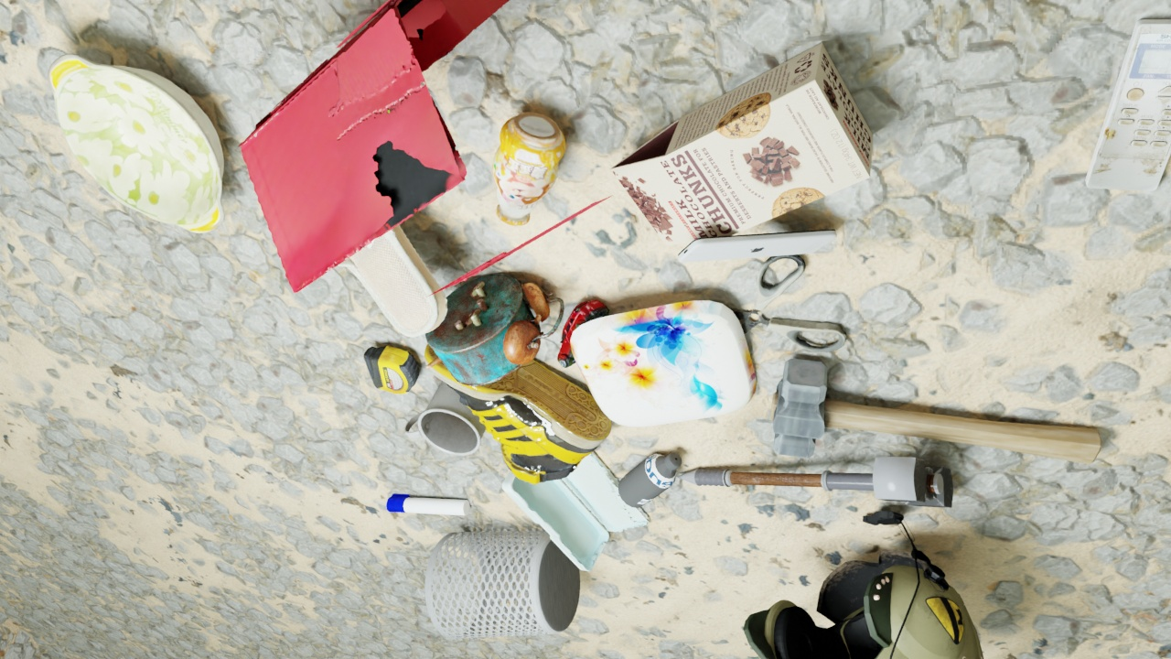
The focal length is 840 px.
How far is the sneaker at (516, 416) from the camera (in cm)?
102.4
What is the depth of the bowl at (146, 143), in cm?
91.0
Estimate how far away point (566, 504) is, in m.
1.094
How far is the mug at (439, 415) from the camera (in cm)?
108.3
